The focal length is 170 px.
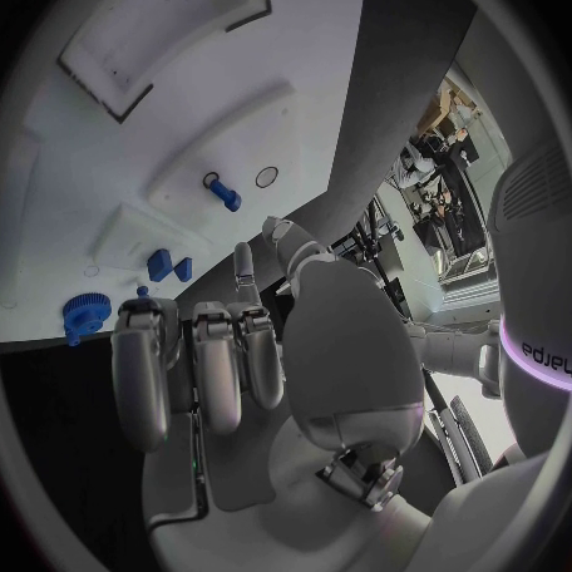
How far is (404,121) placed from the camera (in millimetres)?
155

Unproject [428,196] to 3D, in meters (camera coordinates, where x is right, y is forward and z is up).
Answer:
(2.458, 2.135, 1.241)

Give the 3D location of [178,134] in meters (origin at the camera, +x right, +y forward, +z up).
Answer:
(-0.059, 0.067, 0.067)

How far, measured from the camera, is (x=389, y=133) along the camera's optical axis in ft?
0.56

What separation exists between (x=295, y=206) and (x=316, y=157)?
7.3 centimetres

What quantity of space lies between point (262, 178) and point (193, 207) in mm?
61

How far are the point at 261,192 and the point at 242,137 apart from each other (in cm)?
6.1

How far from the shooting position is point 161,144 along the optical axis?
0.214 ft

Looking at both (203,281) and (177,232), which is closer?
(177,232)

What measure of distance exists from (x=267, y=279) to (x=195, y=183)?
421mm

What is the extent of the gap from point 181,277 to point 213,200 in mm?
82

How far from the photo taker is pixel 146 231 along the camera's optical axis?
10.1 cm

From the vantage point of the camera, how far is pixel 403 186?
193.4 centimetres

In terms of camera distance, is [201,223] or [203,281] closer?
[201,223]

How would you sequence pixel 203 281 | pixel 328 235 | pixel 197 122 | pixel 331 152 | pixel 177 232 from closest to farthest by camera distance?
pixel 197 122 < pixel 177 232 < pixel 331 152 < pixel 203 281 < pixel 328 235

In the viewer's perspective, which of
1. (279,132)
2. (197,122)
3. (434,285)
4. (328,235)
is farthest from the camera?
(434,285)

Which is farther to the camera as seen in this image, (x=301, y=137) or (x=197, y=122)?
(x=301, y=137)

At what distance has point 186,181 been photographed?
9.2 cm

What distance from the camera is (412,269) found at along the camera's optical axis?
102.03 inches

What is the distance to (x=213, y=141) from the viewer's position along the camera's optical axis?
0.08m

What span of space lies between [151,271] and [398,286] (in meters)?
3.40

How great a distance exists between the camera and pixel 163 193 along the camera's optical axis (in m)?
0.09

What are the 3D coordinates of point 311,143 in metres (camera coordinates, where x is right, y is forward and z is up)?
(0.023, 0.130, 0.103)
